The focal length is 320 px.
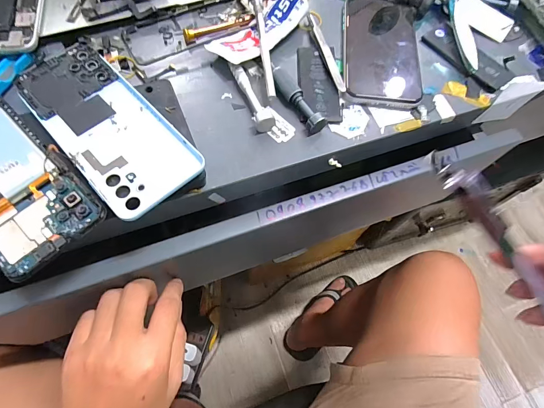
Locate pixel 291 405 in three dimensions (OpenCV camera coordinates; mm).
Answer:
(29, 314, 495)

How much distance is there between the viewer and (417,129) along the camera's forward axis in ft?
1.041

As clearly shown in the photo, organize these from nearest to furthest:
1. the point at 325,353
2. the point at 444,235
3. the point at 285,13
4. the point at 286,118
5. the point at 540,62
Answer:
the point at 286,118 → the point at 285,13 → the point at 540,62 → the point at 325,353 → the point at 444,235

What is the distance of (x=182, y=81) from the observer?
0.311 meters

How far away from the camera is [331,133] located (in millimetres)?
302

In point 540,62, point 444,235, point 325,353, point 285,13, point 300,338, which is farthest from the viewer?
point 444,235

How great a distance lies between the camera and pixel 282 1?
336mm

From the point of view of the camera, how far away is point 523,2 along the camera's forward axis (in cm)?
37.8

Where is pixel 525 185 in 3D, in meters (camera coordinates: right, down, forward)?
(0.622, -0.043, 0.829)

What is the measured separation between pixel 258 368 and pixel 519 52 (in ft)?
2.765

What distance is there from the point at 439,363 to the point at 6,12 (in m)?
0.607

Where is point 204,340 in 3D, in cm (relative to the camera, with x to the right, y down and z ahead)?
(-13.8, 27.6, 63.4)

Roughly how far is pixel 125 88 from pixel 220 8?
155 mm

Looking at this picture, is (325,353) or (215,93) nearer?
(215,93)

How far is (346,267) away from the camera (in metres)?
1.016

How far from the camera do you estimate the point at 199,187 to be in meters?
0.261

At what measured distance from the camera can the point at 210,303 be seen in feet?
2.300

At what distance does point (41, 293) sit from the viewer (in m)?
0.251

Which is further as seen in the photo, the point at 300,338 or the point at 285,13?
the point at 300,338

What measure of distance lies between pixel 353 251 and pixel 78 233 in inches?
35.61

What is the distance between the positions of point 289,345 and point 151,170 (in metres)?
0.723

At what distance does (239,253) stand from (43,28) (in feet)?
1.851

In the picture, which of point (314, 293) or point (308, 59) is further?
point (314, 293)
